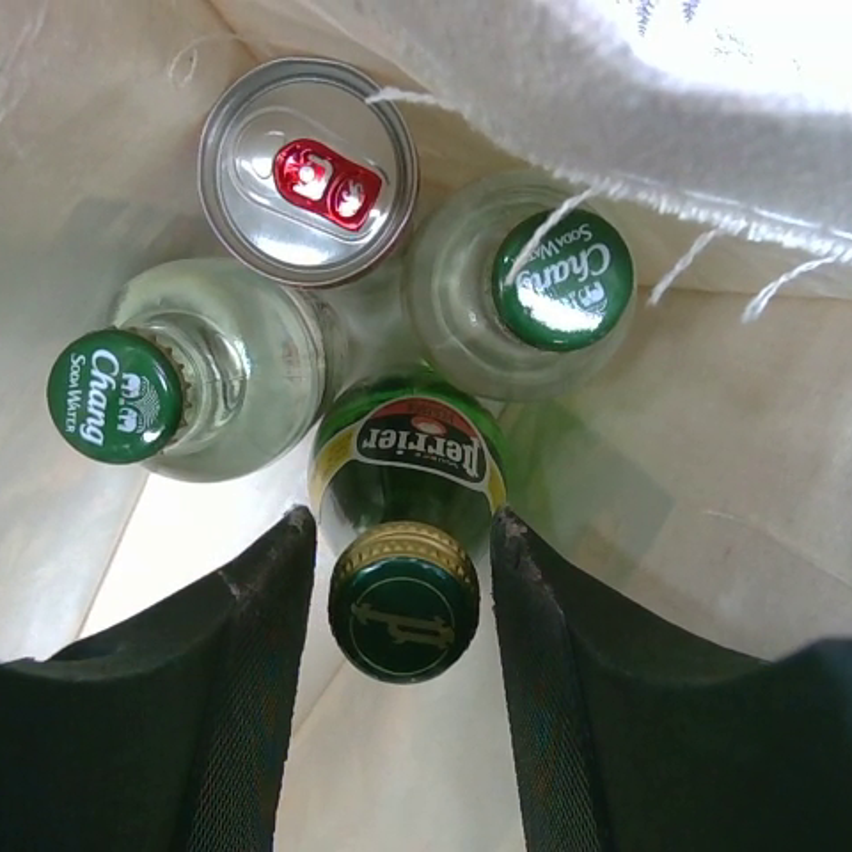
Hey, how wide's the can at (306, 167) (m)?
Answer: 0.051 metres
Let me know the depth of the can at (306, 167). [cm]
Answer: 16.0 centimetres
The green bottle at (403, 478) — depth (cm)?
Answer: 16.9 centimetres
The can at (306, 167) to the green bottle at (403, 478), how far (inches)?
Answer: 3.0 inches
